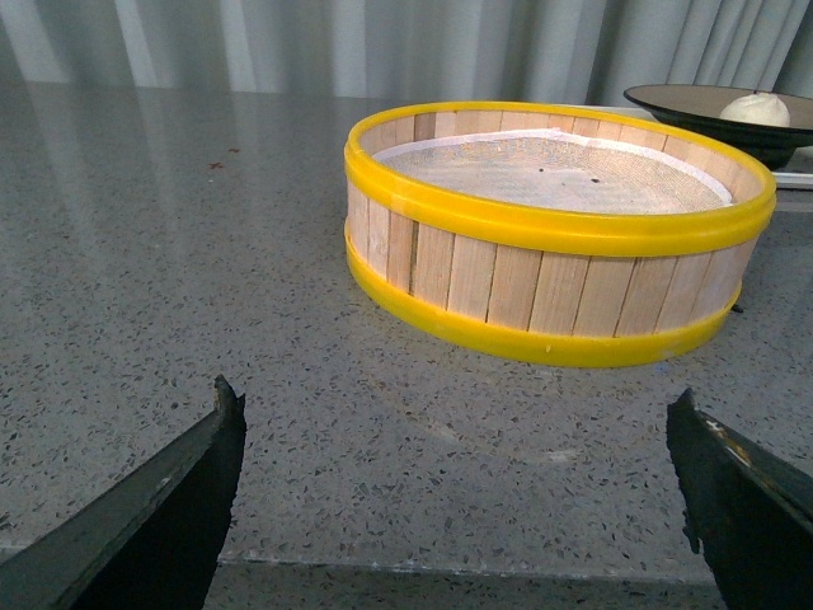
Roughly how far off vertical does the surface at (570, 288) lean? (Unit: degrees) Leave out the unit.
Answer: 1
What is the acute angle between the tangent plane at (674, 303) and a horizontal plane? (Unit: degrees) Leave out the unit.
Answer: 89
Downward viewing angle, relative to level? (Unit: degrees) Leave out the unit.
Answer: 32
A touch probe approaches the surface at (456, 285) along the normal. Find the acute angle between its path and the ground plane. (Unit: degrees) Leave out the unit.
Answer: 1
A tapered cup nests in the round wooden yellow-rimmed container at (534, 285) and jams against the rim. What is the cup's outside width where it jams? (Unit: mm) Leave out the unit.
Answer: 214
